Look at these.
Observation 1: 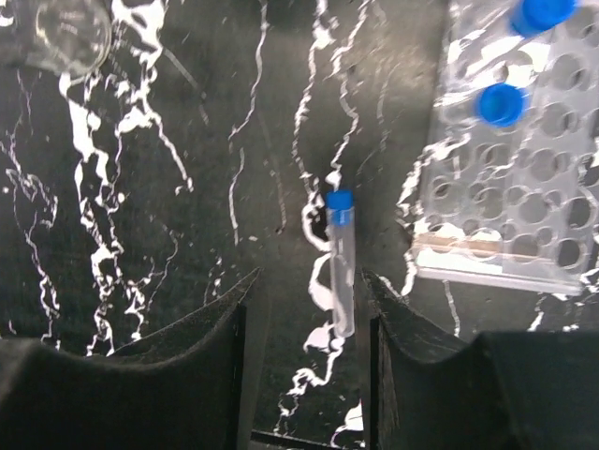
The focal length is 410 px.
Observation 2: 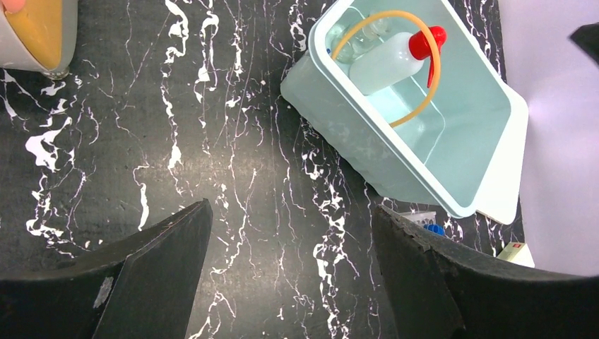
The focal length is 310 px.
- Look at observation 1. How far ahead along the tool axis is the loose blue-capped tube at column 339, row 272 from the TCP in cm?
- about 4.7 cm
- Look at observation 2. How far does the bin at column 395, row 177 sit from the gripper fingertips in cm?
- about 27.8 cm
